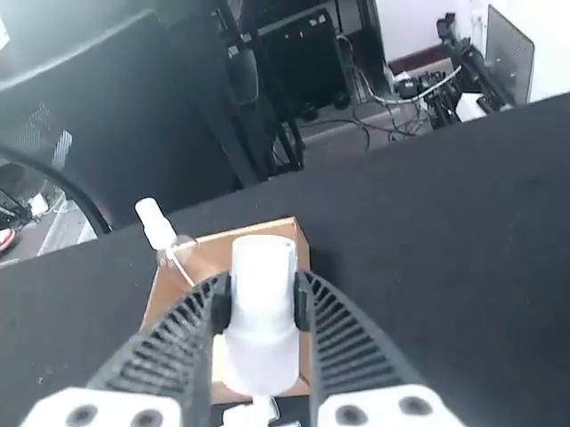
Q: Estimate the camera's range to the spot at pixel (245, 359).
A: I'd say 13.1 centimeters.
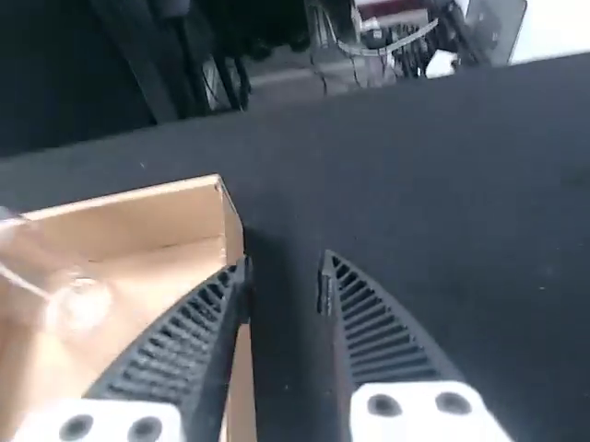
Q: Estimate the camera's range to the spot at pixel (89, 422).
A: I'd say 7.6 centimeters.
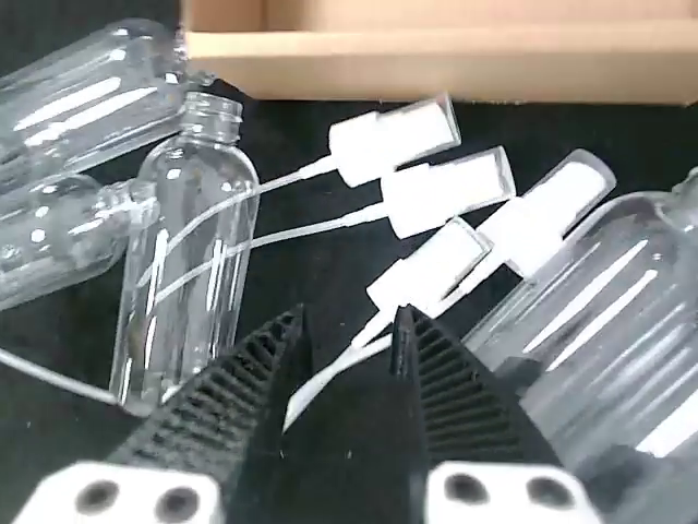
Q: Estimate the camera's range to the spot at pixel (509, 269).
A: I'd say 17.7 centimeters.
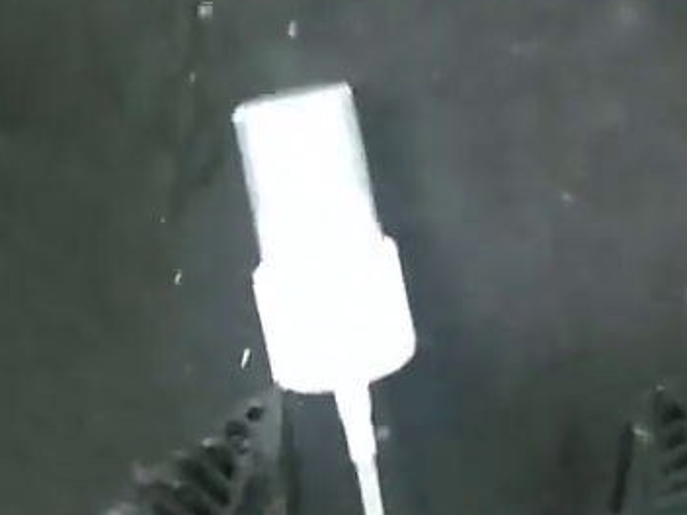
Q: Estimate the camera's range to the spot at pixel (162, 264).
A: I'd say 15.2 centimeters.
